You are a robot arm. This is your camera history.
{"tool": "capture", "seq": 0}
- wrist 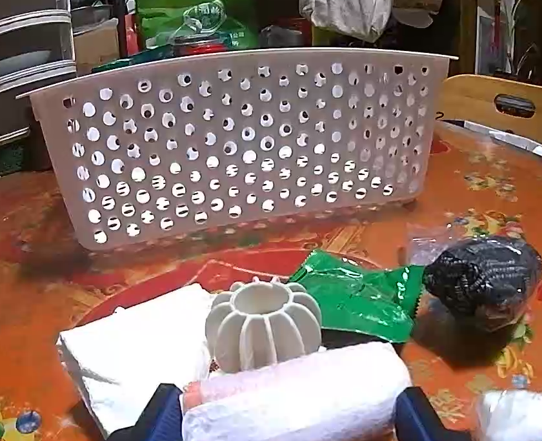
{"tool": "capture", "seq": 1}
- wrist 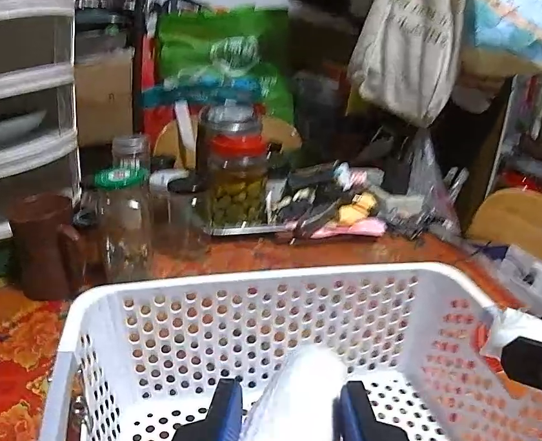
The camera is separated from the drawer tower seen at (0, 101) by 41.7 cm.
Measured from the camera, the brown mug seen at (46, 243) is 41.3 cm away.
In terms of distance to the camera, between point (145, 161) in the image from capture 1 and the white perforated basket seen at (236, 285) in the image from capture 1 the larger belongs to point (145, 161) in the image from capture 1.
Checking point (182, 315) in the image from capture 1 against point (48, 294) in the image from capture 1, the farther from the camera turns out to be point (48, 294) in the image from capture 1.
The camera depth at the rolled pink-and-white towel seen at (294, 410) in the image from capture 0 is 10.4 cm.
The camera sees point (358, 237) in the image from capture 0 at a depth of 26.5 cm.
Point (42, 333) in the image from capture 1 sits 38.3 cm from the camera.
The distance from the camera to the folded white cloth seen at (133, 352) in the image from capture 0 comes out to 12.7 cm.
